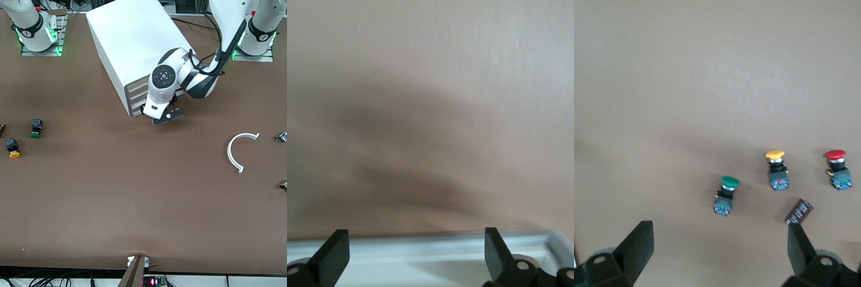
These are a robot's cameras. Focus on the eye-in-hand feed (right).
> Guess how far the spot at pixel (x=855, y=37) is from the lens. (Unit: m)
0.433 metres
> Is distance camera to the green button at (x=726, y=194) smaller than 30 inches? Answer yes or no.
yes
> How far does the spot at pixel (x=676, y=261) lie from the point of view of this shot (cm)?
55.2 centimetres
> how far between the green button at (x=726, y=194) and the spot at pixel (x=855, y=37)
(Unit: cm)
40.9 centimetres
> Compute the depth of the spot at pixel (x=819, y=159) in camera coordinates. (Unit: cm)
47.4 centimetres
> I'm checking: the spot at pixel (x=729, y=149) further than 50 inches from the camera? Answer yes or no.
no
